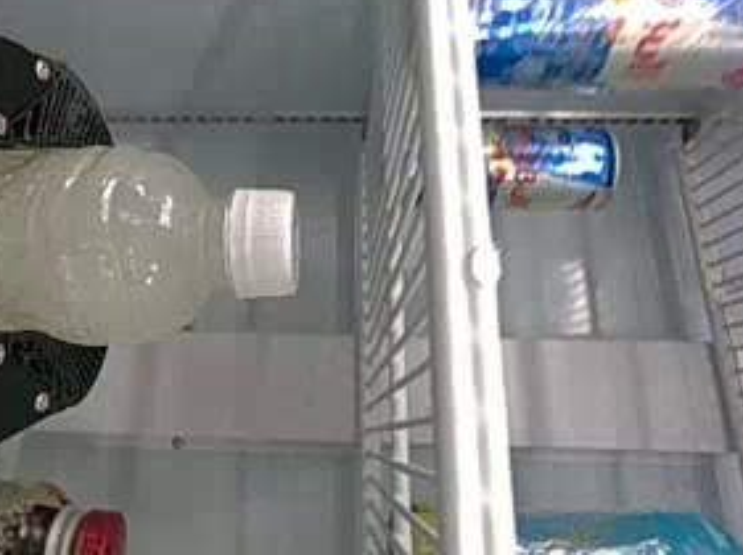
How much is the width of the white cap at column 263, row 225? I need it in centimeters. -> The white cap at column 263, row 225: about 2.0 cm.
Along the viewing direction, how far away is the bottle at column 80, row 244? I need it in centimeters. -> Around 14.2 cm.
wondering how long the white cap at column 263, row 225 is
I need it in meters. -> around 0.028 m
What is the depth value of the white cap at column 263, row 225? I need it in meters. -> Close to 0.158 m.
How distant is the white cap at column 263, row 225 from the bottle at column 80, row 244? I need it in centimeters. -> Straight line: 4.7 cm.
